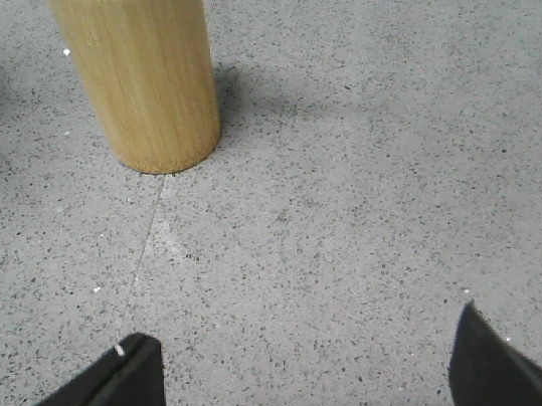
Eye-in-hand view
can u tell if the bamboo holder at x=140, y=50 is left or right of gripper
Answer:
Left
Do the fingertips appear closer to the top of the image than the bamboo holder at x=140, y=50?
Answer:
No
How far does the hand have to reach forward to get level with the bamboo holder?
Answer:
Around 17.9 cm
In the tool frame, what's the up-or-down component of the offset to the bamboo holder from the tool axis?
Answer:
Up by 6.7 cm
